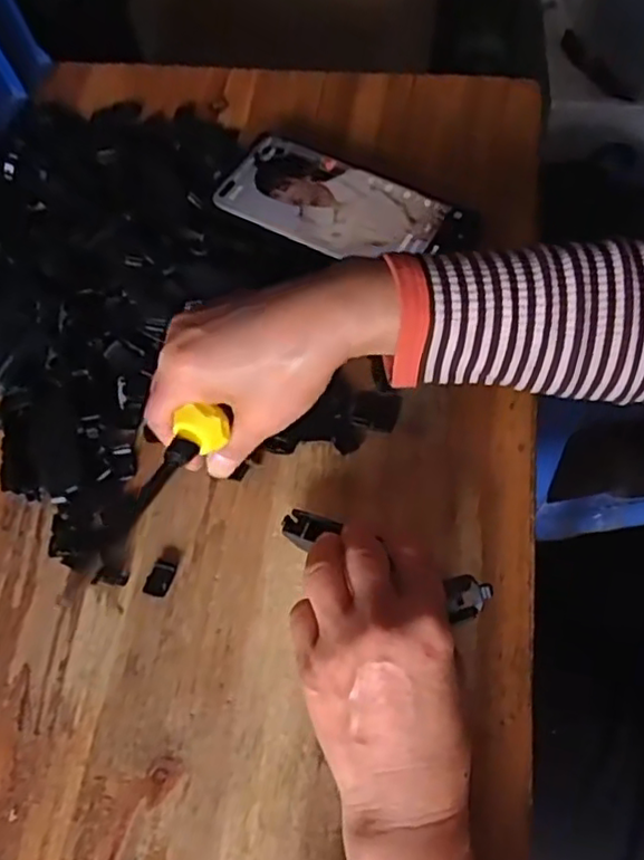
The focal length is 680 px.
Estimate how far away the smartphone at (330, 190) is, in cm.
43.4
